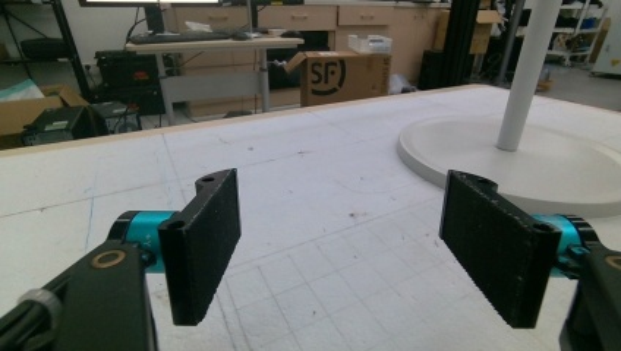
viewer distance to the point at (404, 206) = 24.0 cm
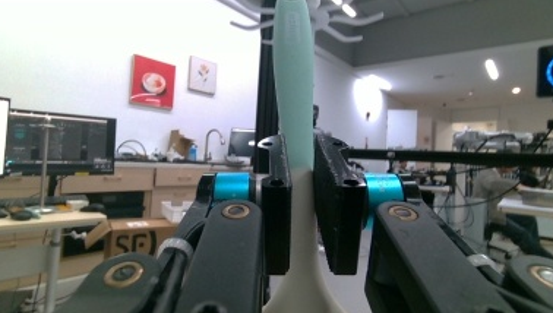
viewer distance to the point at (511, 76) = 518.8 cm
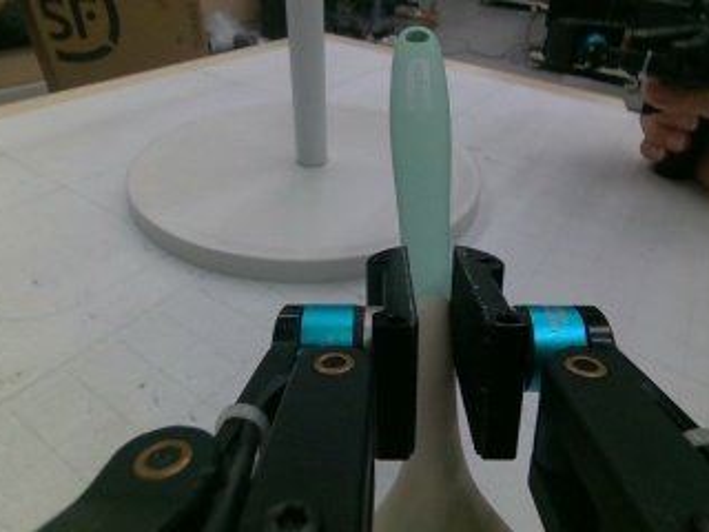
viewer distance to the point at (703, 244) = 25.7 cm
